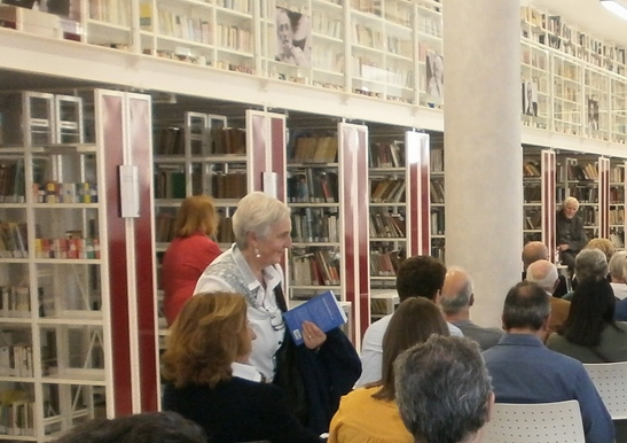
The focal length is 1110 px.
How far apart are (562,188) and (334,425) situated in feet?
43.6

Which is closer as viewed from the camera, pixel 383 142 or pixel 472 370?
pixel 472 370

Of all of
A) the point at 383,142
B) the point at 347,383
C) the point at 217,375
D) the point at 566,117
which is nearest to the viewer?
the point at 217,375

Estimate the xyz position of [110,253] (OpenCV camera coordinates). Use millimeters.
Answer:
(-1181, 186, 6733)

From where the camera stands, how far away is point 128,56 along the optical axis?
6.99 metres

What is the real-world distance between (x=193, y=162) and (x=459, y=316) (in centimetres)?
401

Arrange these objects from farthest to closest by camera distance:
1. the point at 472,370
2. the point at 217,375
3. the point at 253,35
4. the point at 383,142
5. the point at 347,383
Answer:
the point at 383,142
the point at 253,35
the point at 347,383
the point at 217,375
the point at 472,370

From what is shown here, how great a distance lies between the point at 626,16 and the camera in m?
19.6

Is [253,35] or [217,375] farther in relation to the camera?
[253,35]

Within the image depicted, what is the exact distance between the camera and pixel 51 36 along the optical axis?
20.7 ft

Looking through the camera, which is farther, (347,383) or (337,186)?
(337,186)

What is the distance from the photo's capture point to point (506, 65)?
290 inches

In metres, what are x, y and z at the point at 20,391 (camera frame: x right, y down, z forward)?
(-1.81, 1.06, 7.18)

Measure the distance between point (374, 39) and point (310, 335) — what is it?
5.83 metres

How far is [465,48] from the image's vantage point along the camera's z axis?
7.35m

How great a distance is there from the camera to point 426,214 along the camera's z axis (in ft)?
33.9

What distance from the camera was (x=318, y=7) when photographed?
8.98 m

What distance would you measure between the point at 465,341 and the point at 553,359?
1.46 meters

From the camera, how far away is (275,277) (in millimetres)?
4638

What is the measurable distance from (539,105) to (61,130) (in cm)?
724

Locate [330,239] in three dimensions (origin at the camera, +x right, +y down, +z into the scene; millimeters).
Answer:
(149, 148, 9324)

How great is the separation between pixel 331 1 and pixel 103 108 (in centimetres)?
313

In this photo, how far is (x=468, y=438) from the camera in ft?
8.00
